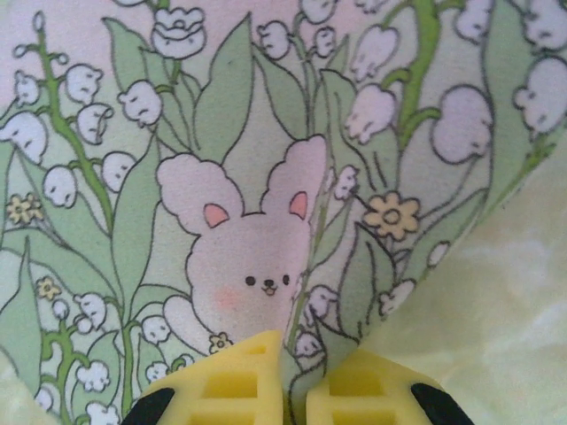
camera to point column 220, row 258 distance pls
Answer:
3.8 inches
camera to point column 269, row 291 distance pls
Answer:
3.7 inches
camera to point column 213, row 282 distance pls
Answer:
3.8 inches
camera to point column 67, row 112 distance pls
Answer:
3.8 inches
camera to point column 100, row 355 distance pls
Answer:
4.2 inches
